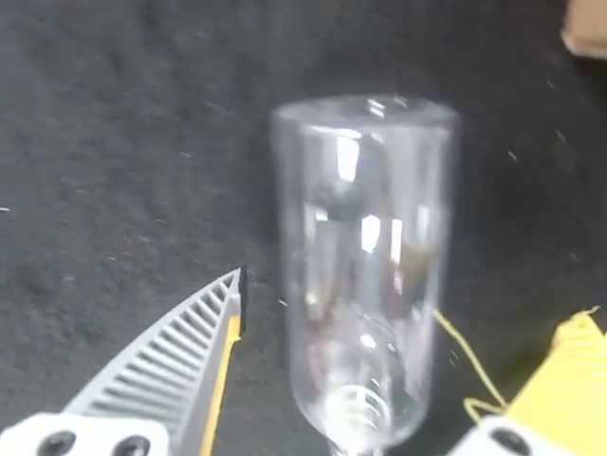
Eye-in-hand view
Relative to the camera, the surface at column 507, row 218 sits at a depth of 5.2 inches.
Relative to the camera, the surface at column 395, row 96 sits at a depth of 4.6 inches.
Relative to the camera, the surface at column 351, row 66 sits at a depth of 4.6 inches.
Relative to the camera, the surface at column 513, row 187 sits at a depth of 5.1 inches.
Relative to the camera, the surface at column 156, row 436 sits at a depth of 2.8 inches.
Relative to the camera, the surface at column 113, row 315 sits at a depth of 5.7 inches.
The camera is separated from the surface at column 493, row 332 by 5.8 inches.
